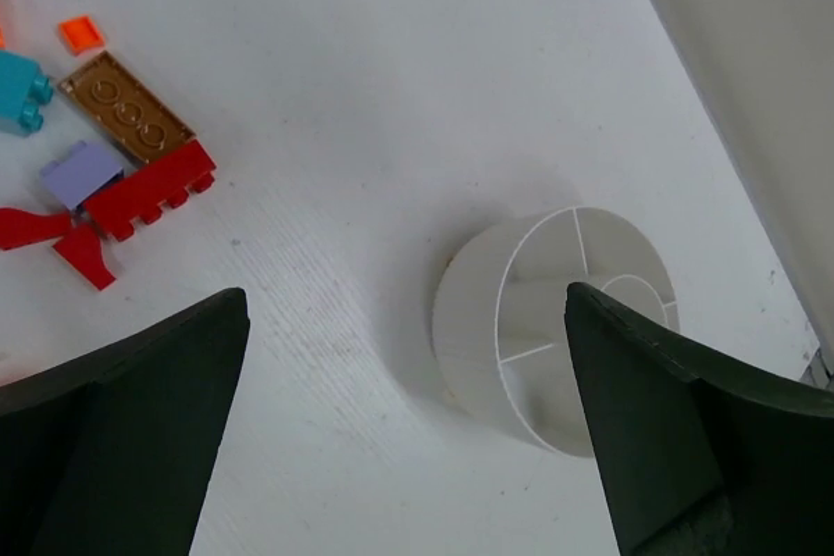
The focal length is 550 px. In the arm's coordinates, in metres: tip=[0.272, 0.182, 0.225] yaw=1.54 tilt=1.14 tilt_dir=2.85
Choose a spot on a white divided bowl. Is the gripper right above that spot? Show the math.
White divided bowl: pixel (488, 360)
Going straight down, the gripper lands at: (253, 319)
Gap right in the image: about 0.108 m
Gap up in the image: about -0.024 m
Image right, in the arm's axes = (cos(yaw), sin(yaw)) = (cos(1.54), sin(1.54)) = (0.031, 1.000)
Image up, in the arm's axes = (-sin(yaw), cos(yaw)) = (-1.000, 0.031)
Move = gap right * image right + gap up * image up = 0.108 * (0.031, 1.000) + (-0.024) * (-1.000, 0.031) = (0.027, 0.107) m
Goal = tip + move = (0.272, 0.182) + (0.027, 0.107) = (0.299, 0.289) m
Distance to move = sqrt(0.027^2 + 0.107^2) = 0.110 m
Lined up (within 0.02 m)? 0.110 >= 0.02, so no
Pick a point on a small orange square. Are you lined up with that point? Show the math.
Small orange square: pixel (81, 34)
Going straight down, the gripper lands at: (253, 319)
Gap right in the image: about -0.101 m
Gap up in the image: about 0.153 m
Image right, in the arm's axes = (cos(yaw), sin(yaw)) = (cos(1.54), sin(1.54)) = (0.031, 1.000)
Image up, in the arm's axes = (-sin(yaw), cos(yaw)) = (-1.000, 0.031)
Move = gap right * image right + gap up * image up = -0.101 * (0.031, 1.000) + 0.153 * (-1.000, 0.031) = (-0.156, -0.096) m
Goal = tip + move = (0.272, 0.182) + (-0.156, -0.096) = (0.116, 0.086) m
Distance to move = sqrt((-0.156)^2 + (-0.096)^2) = 0.183 m
Lined up (within 0.02 m)? 0.183 >= 0.02, so no
